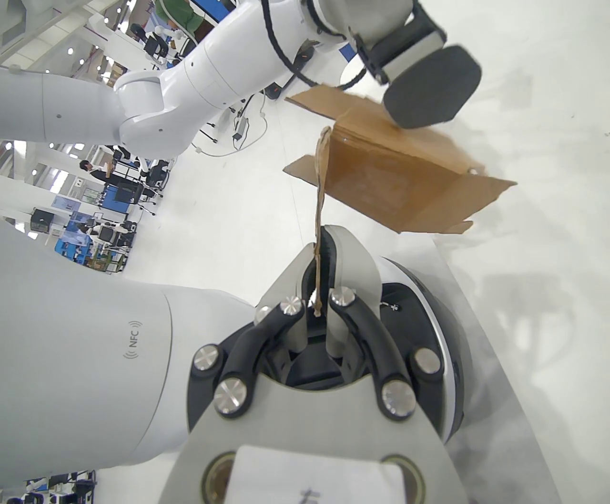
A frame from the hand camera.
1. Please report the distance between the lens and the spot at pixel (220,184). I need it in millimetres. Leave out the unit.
2370
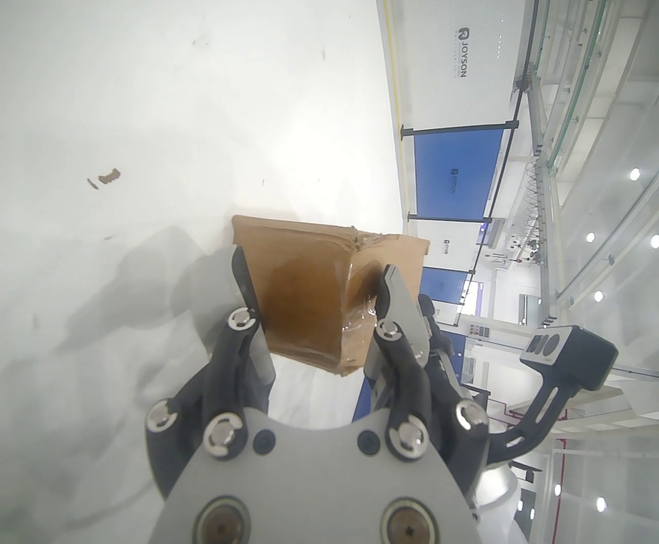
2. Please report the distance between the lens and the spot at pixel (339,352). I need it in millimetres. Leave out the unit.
123
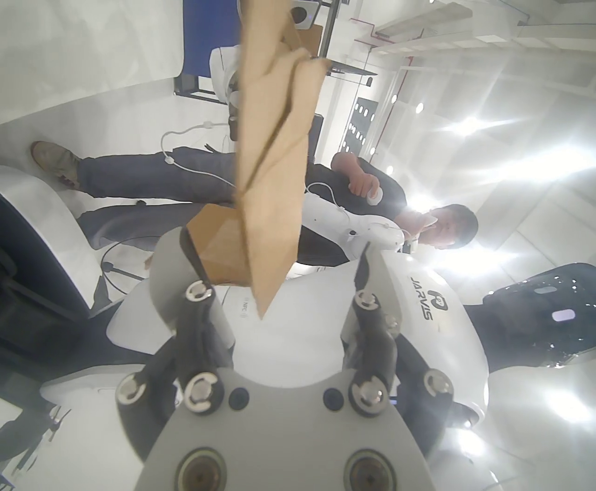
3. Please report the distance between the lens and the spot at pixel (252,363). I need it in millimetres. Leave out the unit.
333
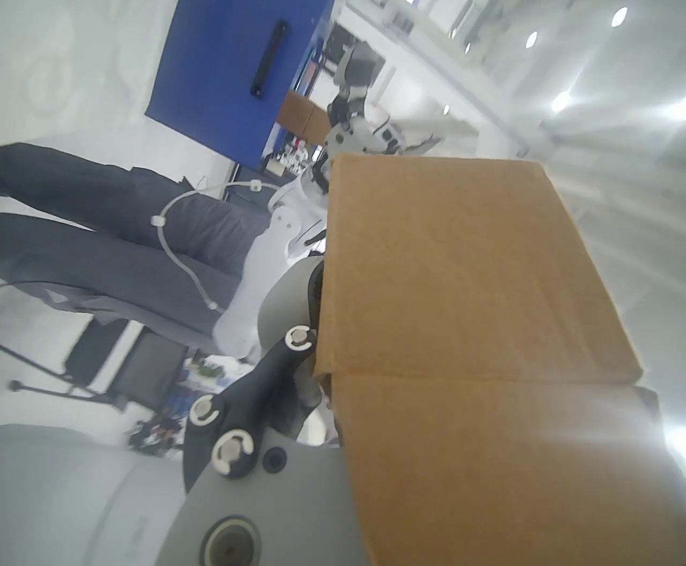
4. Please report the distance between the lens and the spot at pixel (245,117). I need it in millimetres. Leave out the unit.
525
